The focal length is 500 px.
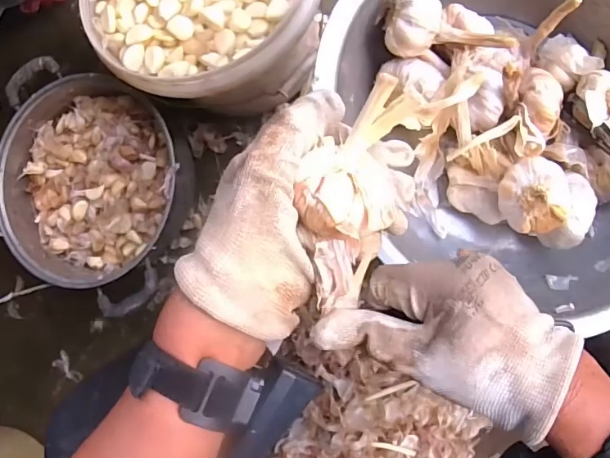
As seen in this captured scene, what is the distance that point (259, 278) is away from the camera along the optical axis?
0.240 metres

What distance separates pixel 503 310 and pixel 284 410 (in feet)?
0.458

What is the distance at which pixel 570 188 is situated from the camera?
0.345 meters

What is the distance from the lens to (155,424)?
0.235 meters

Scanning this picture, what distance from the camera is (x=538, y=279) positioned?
38.9 cm

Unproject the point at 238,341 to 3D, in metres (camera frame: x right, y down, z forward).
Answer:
(-0.034, 0.058, 0.252)

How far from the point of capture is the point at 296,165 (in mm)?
249

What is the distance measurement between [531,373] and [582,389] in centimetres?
3.6

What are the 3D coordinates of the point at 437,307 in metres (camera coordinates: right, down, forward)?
(0.066, 0.037, 0.242)

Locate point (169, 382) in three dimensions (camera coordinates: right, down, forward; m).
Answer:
(-0.068, 0.076, 0.238)

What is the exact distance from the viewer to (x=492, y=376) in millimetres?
228

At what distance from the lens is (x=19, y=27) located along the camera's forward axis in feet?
2.504

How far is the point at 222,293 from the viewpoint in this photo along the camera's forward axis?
23.5cm

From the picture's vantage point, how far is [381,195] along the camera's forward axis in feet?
0.813
